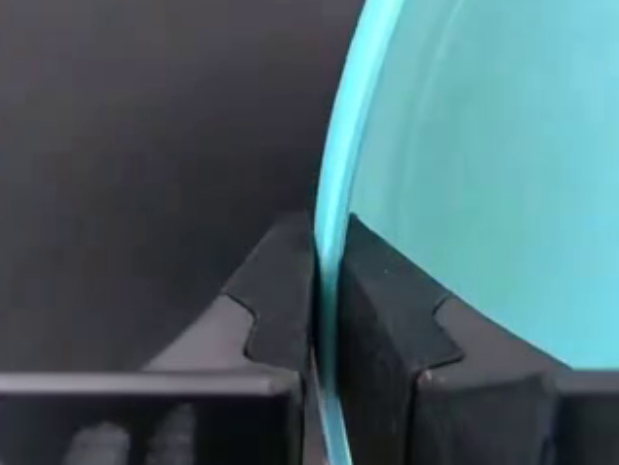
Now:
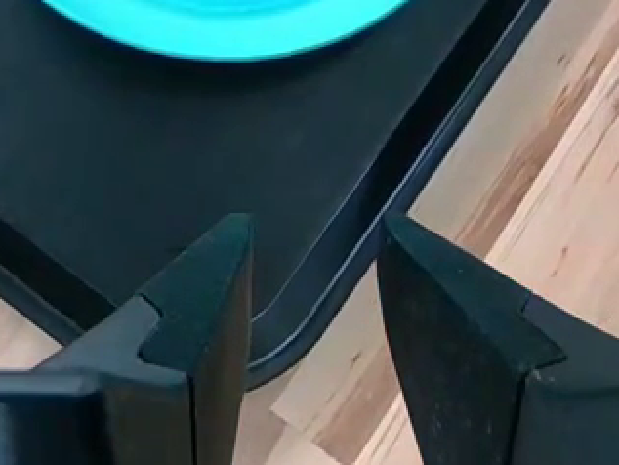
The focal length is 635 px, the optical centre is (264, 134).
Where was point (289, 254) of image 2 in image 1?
hidden
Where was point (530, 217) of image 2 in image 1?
hidden
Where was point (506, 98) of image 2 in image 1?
hidden
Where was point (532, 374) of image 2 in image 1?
on the gripper
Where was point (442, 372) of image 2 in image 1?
on the gripper
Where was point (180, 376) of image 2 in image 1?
on the gripper
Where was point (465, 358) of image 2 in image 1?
on the gripper
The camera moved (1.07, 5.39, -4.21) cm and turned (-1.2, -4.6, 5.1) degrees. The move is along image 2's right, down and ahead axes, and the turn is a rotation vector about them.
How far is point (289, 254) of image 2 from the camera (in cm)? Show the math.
In image 1: hidden, so can't triangulate
Estimated depth ~ 29.0 cm
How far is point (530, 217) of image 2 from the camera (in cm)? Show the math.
In image 1: hidden, so can't triangulate
Estimated depth ~ 30.8 cm
